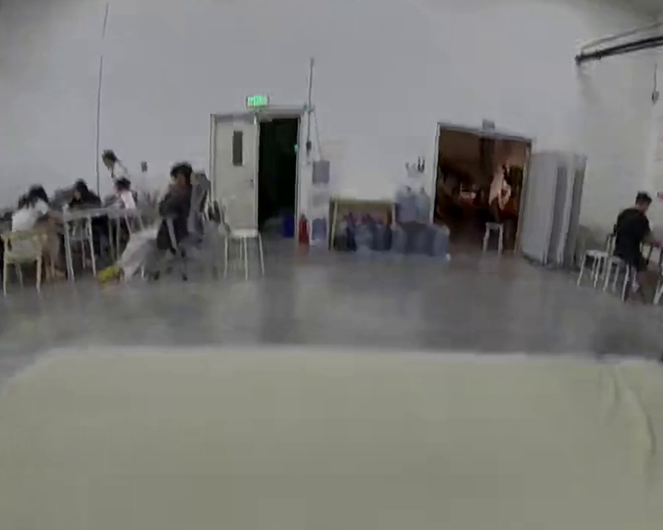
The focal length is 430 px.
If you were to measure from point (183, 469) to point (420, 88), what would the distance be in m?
6.757

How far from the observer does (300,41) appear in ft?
20.495

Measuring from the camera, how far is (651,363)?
0.979 metres

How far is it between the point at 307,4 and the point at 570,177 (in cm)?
471.2

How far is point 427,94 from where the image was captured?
20.987 feet

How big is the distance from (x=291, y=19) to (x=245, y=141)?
207.1 centimetres

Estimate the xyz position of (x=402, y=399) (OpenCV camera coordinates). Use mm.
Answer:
(136, 257, 793)

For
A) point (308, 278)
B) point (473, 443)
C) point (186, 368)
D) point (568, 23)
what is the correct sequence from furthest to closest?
1. point (568, 23)
2. point (308, 278)
3. point (186, 368)
4. point (473, 443)

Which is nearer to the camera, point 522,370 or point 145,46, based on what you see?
point 522,370

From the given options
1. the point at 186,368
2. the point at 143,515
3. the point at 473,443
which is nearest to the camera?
the point at 143,515

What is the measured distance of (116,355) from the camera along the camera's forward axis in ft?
3.225

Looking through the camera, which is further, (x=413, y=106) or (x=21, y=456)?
(x=413, y=106)

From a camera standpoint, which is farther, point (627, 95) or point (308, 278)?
point (627, 95)

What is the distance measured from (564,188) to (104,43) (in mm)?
7559

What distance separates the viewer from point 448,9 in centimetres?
608.9

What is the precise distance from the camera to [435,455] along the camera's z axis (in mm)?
610

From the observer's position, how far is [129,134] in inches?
254.97

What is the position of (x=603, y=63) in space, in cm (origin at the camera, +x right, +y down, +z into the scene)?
(445.4, -385.0, 612.9)

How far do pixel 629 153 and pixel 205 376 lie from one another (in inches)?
319.17

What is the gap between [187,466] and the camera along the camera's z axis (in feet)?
1.893

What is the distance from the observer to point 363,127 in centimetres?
651.3

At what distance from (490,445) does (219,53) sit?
7.020 metres

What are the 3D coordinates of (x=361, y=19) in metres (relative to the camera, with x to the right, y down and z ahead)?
(0.351, -3.881, 6.162)
